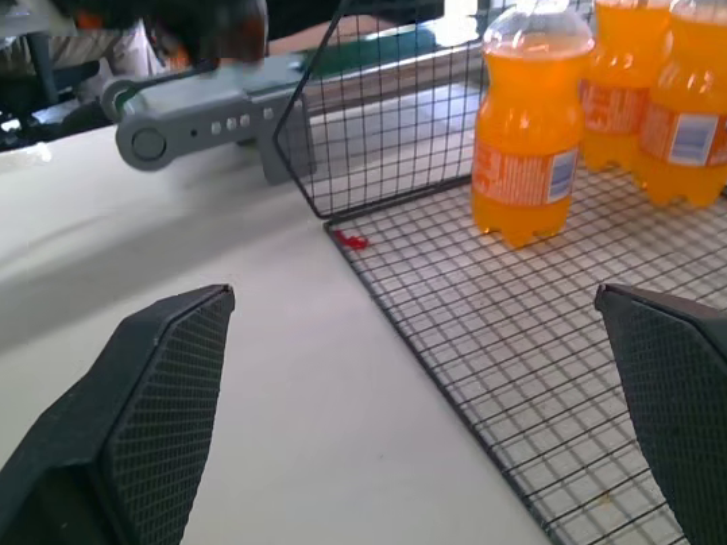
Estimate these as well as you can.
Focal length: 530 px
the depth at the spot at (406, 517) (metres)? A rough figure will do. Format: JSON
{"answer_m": 0.21}
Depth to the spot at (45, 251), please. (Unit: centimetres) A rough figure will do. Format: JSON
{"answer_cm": 38}
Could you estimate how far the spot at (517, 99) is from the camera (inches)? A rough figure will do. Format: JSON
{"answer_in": 11}
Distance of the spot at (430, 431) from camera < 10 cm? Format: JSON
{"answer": false}
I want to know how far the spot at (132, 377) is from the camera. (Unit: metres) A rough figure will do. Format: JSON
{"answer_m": 0.06}
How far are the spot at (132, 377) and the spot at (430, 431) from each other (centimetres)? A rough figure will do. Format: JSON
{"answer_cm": 19}
